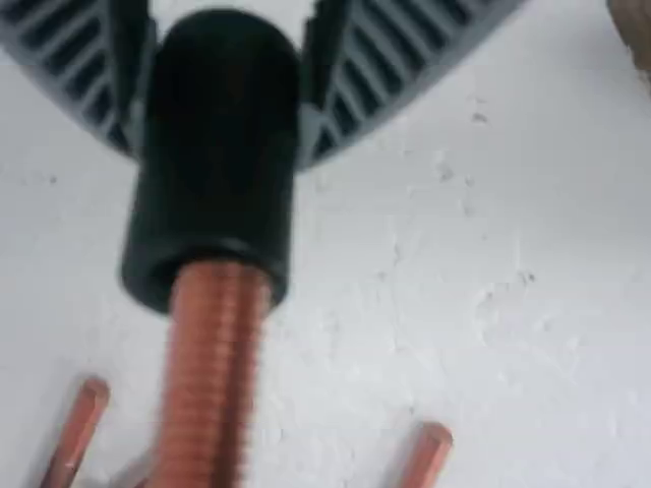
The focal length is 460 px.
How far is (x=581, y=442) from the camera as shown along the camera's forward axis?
0.210 meters

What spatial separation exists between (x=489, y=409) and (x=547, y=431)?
0.087 ft

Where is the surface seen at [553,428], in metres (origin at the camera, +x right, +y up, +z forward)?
(0.108, -0.088, 0.213)

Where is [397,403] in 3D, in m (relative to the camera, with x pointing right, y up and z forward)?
(0.037, -0.080, 0.222)

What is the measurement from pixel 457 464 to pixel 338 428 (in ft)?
0.180

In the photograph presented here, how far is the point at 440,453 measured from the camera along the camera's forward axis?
209 mm

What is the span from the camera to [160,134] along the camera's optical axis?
0.198 ft

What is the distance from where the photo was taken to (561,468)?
205 millimetres

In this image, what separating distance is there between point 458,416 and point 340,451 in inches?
2.27

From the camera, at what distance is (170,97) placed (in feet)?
0.201

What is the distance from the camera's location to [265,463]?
0.691 ft

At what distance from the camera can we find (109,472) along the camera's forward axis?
0.207 meters

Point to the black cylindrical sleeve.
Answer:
(215, 173)

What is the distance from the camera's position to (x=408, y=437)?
0.214 meters

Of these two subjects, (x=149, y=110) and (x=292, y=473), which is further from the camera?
(x=292, y=473)

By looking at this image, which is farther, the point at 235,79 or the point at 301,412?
the point at 301,412
